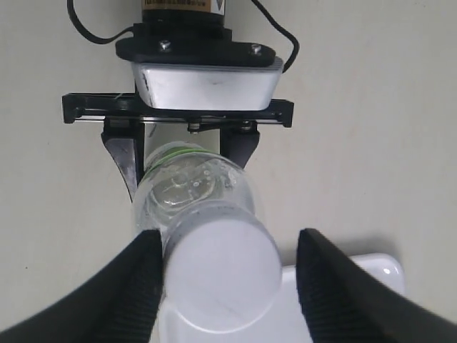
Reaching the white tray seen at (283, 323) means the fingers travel 0.058 m right, 0.216 m down and 0.182 m forward.
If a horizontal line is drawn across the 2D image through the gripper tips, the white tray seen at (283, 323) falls below it.
